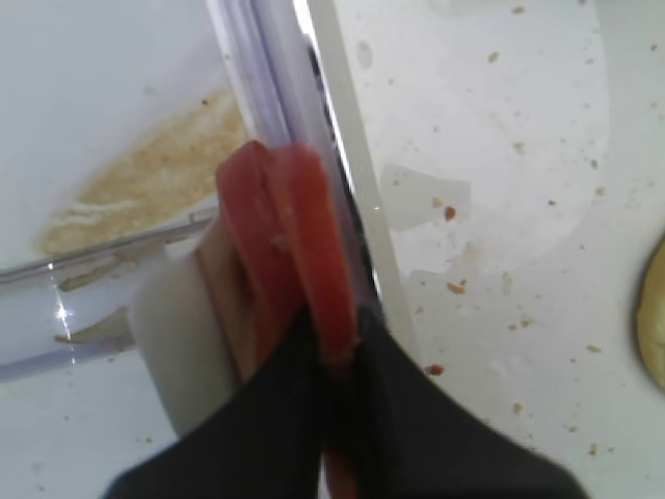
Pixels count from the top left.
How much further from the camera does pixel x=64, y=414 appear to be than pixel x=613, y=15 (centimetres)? The gap is 3.0 cm.
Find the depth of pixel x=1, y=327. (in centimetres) Close to 16.2 cm.
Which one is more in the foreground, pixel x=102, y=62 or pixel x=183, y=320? Closer: pixel x=183, y=320
